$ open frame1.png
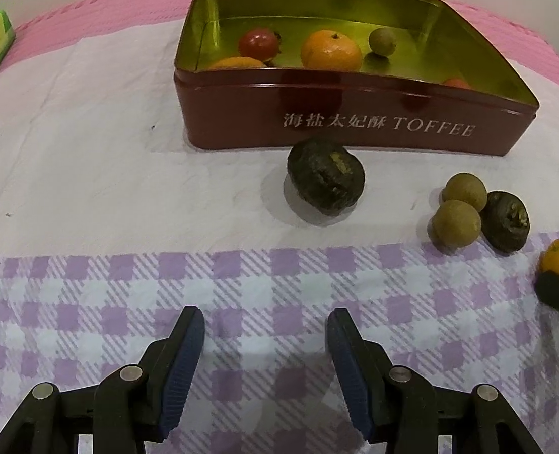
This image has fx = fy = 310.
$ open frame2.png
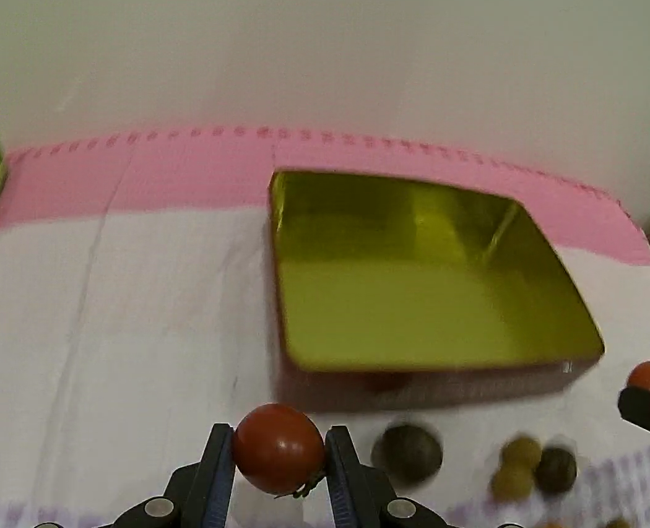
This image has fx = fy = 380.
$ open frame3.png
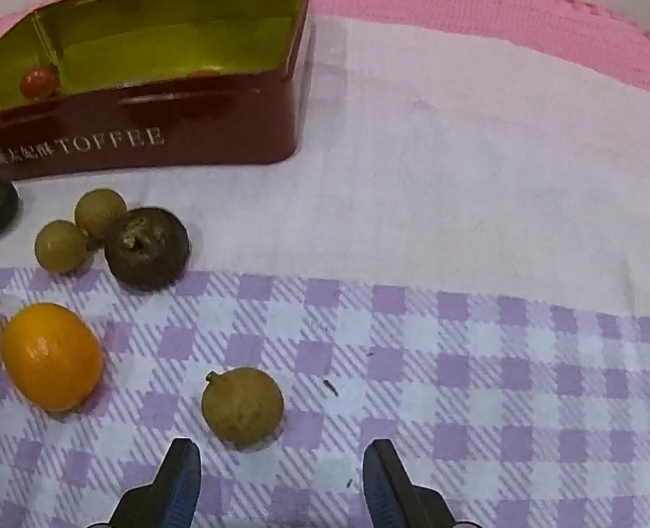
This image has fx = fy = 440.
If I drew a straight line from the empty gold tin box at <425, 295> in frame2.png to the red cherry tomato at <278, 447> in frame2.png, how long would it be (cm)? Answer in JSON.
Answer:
{"result_cm": 20.9}
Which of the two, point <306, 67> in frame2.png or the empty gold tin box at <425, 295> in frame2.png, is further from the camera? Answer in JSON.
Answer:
{"result": "point <306, 67> in frame2.png"}
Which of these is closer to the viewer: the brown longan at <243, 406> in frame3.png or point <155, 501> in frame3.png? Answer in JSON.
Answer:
{"result": "point <155, 501> in frame3.png"}
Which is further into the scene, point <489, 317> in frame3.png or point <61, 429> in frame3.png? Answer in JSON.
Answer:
{"result": "point <489, 317> in frame3.png"}
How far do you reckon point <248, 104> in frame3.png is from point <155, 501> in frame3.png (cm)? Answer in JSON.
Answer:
{"result_cm": 15.9}
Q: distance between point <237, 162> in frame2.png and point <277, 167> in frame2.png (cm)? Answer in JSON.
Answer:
{"result_cm": 4.0}
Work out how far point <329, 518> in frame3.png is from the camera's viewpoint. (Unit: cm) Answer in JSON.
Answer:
{"result_cm": 12.3}
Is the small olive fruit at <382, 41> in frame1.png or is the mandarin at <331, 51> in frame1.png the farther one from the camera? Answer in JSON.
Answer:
{"result": "small olive fruit"}
